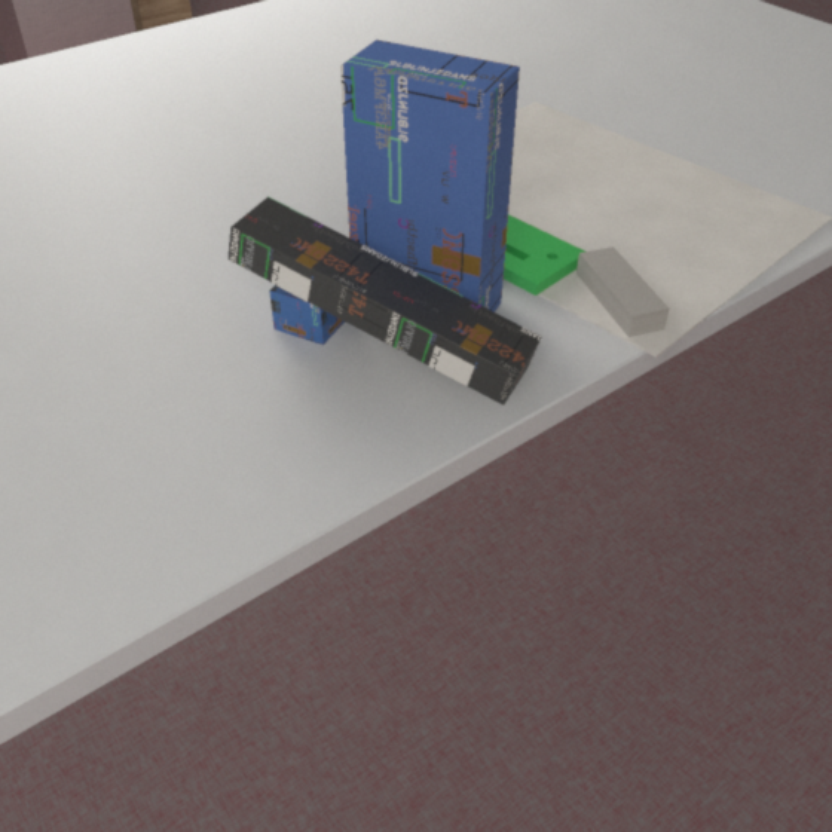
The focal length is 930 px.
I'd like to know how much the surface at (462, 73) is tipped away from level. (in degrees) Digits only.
0
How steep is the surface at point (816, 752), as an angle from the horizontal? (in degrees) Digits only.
0
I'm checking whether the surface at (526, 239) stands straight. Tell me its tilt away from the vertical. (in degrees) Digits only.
90
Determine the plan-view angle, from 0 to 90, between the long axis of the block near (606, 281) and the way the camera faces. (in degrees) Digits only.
19
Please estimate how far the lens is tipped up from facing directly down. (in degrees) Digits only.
47
